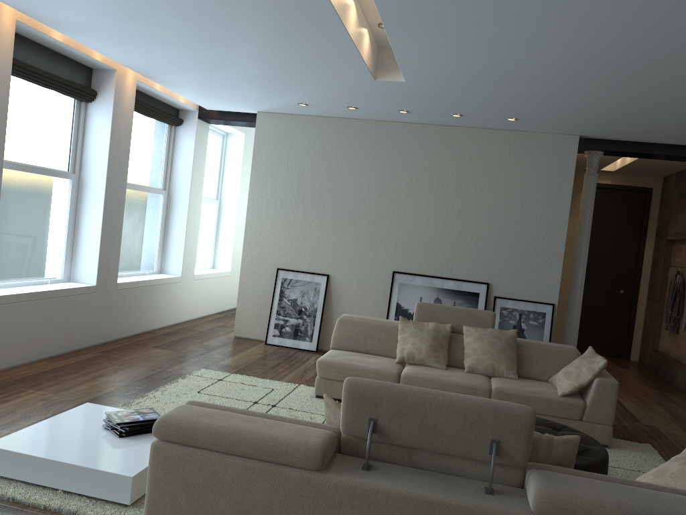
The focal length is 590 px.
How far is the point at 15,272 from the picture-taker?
226 inches

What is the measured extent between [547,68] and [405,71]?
1.18 metres

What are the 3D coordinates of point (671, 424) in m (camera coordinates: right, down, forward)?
(3.31, 1.68, 5.98)

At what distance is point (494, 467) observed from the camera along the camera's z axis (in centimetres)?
248

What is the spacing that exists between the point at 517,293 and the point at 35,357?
5.28 meters

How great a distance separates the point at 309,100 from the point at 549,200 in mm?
3067

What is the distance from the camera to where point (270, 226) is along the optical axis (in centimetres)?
779

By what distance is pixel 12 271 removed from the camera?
224 inches

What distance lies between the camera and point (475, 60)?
4.62m

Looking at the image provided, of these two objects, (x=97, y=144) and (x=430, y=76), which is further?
(x=97, y=144)

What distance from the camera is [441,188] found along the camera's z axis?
24.0ft

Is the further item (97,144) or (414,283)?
(414,283)

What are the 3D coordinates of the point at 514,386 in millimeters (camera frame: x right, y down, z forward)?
(1498, 1124, 5180)

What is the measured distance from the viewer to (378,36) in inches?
206

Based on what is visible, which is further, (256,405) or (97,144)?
(97,144)

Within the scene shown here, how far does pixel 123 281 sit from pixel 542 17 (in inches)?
212

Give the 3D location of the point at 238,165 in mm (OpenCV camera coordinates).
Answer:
(-1762, -1558, 10048)

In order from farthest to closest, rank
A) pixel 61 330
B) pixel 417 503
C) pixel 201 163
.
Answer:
1. pixel 201 163
2. pixel 61 330
3. pixel 417 503

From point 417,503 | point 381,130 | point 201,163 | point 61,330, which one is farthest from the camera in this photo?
point 201,163

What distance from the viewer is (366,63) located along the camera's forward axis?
5.07 metres

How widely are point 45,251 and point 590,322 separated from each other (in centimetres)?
815

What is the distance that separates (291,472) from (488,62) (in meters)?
3.55

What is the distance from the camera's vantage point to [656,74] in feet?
14.7
